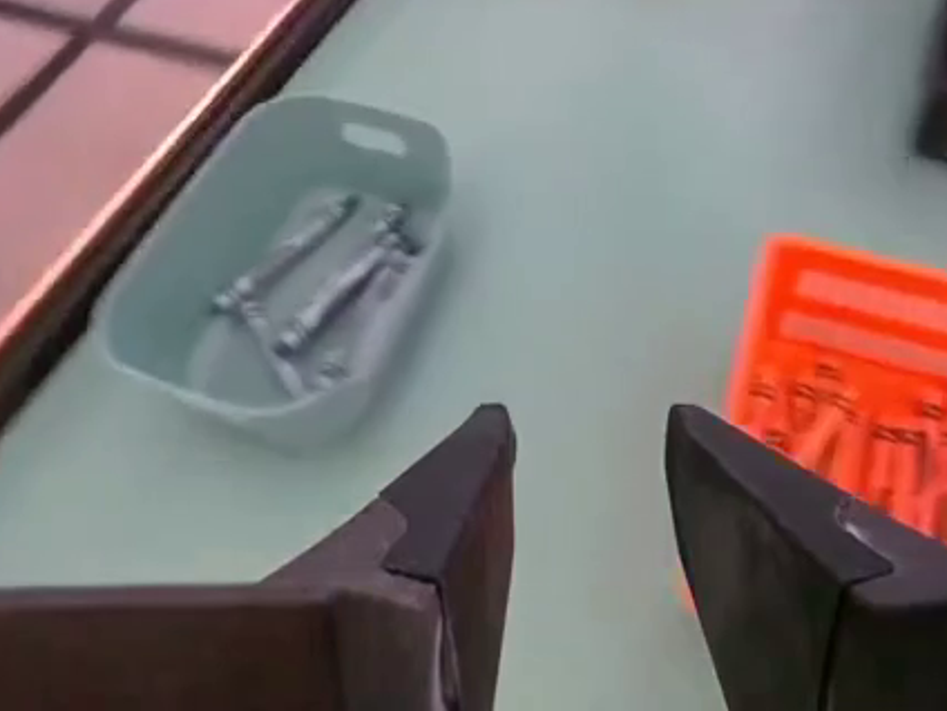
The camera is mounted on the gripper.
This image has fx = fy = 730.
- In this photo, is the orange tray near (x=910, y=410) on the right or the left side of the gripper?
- Right.
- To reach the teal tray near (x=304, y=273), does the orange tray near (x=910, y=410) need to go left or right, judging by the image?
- Left.
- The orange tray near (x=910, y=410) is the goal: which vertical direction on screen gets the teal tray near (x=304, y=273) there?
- Down.
